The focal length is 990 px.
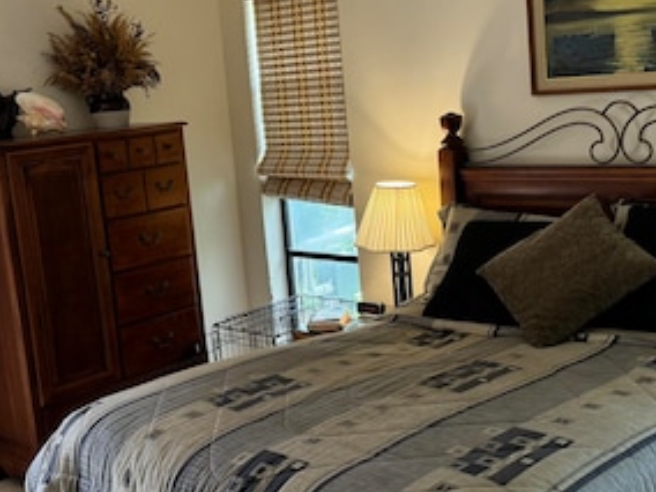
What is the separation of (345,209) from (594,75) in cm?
159

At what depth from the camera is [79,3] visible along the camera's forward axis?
15.7ft

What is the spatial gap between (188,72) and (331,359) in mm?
2427

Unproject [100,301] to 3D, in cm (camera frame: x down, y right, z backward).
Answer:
(25, -104, -447)

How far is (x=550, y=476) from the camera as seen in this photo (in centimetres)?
231

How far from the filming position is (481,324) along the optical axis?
3.59m

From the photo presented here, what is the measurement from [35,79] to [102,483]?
2.48 m

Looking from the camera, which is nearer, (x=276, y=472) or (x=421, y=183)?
(x=276, y=472)

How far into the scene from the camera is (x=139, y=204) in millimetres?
4619

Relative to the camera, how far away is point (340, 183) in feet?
16.1

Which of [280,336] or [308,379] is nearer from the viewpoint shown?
[308,379]

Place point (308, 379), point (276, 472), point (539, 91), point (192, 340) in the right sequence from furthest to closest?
1. point (192, 340)
2. point (539, 91)
3. point (308, 379)
4. point (276, 472)

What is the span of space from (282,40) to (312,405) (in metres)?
2.68

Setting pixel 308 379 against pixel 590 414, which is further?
pixel 308 379

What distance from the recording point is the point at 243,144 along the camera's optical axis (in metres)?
5.41

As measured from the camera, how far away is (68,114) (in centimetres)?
477

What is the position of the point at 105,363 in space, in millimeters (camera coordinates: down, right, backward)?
(544, -1029, -4511)

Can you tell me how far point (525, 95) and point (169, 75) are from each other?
1971mm

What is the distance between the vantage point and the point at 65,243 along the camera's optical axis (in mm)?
4316

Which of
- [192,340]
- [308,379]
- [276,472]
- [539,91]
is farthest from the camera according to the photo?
[192,340]

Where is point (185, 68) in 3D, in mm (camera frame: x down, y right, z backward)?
(-945, -758, -5243)

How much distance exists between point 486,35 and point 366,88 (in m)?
0.70

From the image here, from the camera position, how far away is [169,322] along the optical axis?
15.7 feet
